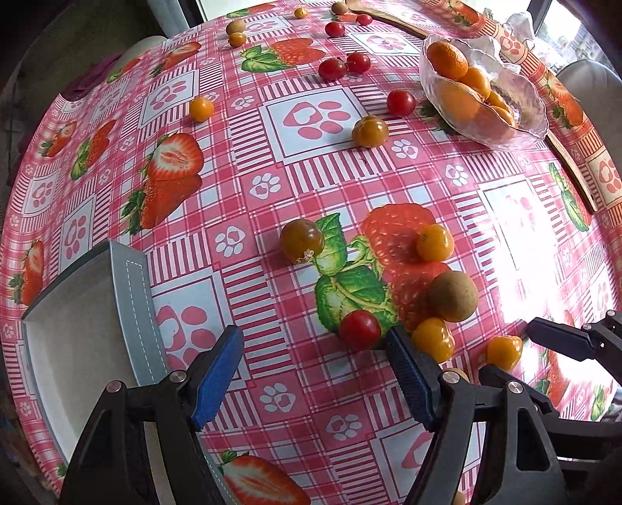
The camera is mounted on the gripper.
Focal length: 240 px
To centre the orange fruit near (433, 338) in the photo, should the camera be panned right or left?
Right.
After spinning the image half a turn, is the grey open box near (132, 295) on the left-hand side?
No.
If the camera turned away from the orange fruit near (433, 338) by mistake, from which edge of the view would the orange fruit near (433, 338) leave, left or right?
Right.
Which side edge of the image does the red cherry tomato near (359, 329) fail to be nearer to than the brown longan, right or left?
Right.
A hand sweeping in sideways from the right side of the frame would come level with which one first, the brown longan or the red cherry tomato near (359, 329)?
The brown longan.
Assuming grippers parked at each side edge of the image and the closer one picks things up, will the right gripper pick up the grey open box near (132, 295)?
No.
